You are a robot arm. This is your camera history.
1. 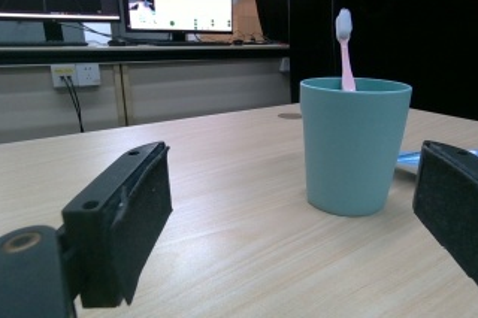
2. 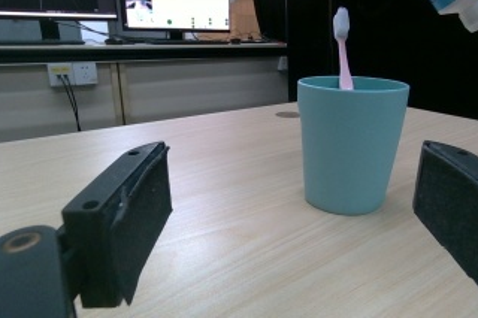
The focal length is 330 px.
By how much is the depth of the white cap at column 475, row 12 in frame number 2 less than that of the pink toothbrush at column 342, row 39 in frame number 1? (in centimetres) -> 7.3 centimetres
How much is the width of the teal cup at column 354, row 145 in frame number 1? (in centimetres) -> around 7.1 centimetres
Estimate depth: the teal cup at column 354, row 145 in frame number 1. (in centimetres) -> around 23.5 centimetres
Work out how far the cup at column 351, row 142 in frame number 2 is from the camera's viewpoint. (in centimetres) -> around 23.4 centimetres
